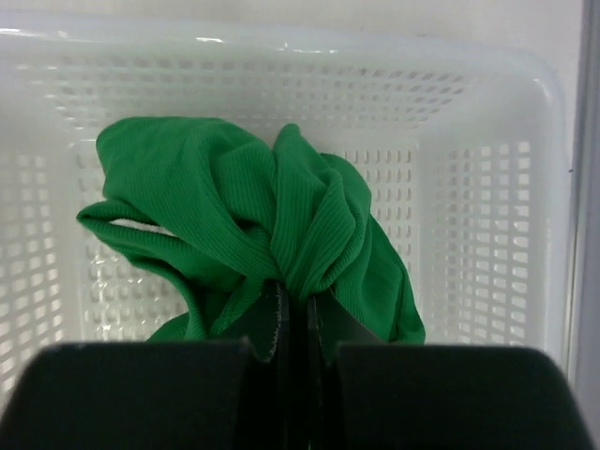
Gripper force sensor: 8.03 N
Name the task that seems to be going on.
Picking up or placing a green cloth
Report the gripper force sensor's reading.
8.03 N
What's the distance between the green cloth located at (282, 226) and pixel (28, 110)? Give it in cm. Roughly is fine. Return JSON.
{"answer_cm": 18}
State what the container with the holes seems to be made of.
It seems to be made of white plastic.
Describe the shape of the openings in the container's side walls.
Small rounded rectangles
